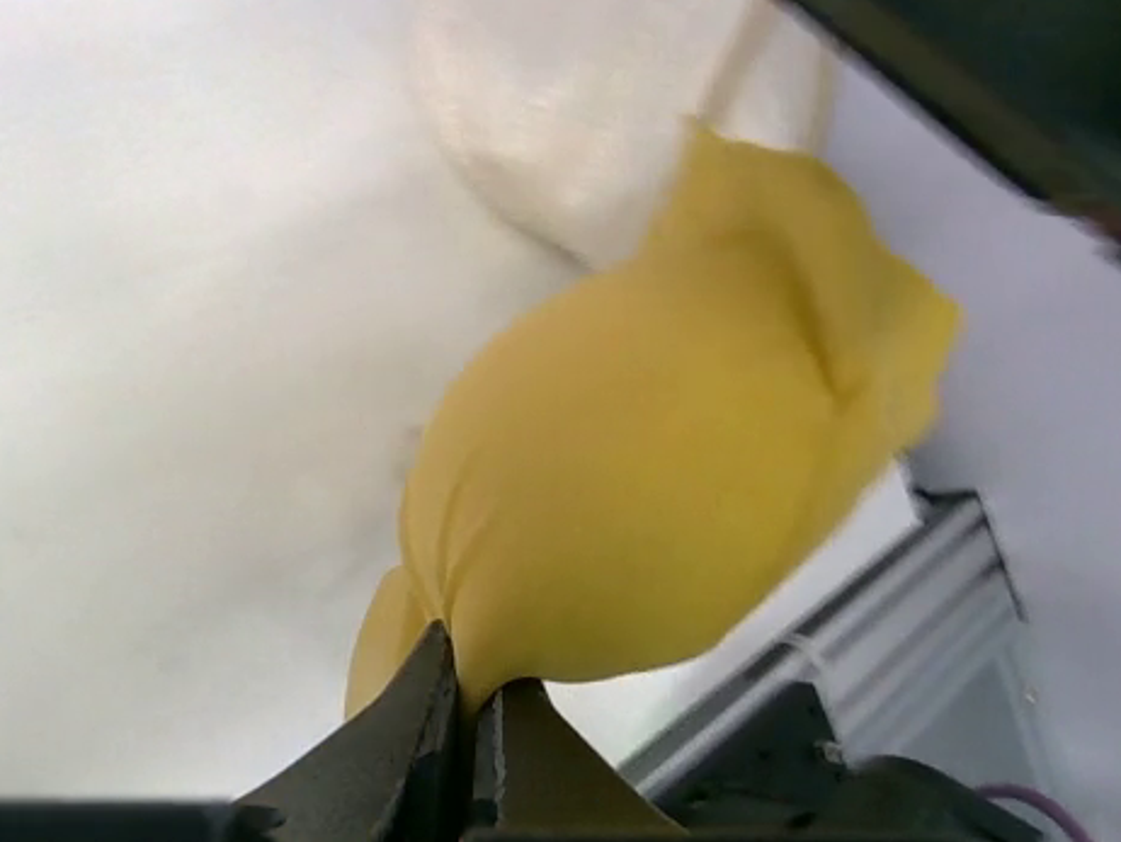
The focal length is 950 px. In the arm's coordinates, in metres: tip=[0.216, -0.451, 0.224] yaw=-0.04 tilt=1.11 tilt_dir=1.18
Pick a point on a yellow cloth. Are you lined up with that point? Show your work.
Yellow cloth: at (636, 459)
Where the gripper would land, going straight down: (480, 645)
Offset right in the image: about -0.005 m (as if seen from straight overhead; perspective puts the point's pixel right of the landing spot)
Offset up in the image: about 0.022 m
Image right, in the arm's axes = (cos(yaw), sin(yaw)) = (cos(-0.04), sin(-0.04)) = (0.999, -0.040)
Image up, in the arm's axes = (-sin(yaw), cos(yaw)) = (0.040, 0.999)
Move = offset right * image right + offset up * image up = -0.005 * (0.999, -0.040) + 0.022 * (0.040, 0.999) = (-0.004, 0.022) m
New position = tip + move = (0.216, -0.451) + (-0.004, 0.022) = (0.212, -0.429) m
Length of the move = sqrt((-0.004)^2 + 0.022^2) = 0.022 m
Lined up (within 0.02 m)? 0.022 >= 0.02, so no
